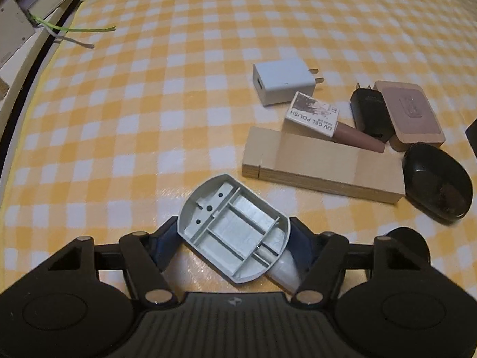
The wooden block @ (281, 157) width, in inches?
1.4 in

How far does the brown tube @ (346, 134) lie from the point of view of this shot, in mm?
188 mm

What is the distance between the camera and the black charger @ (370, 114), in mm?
195 mm

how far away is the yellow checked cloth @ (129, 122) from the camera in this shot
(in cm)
21.0 cm

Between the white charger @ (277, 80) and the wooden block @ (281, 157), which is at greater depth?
the white charger

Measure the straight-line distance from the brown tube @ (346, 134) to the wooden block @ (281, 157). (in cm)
6.1 cm

